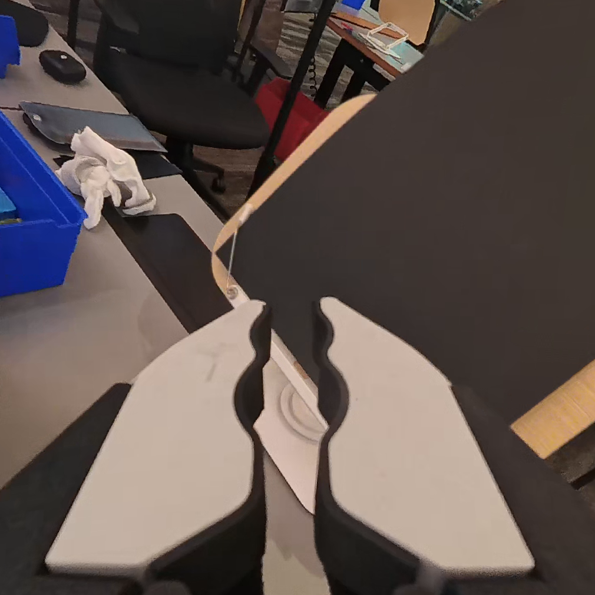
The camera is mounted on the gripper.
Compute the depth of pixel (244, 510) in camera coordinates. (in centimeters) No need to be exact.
7 centimeters.
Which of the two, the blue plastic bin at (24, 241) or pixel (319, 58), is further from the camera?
Pixel (319, 58).
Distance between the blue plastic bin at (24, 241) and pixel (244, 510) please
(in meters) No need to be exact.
0.47 meters.
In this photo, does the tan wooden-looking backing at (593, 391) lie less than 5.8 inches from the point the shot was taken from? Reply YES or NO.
NO.
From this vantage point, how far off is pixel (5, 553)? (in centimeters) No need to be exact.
6 centimeters.
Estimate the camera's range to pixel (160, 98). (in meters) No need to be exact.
1.57 meters.
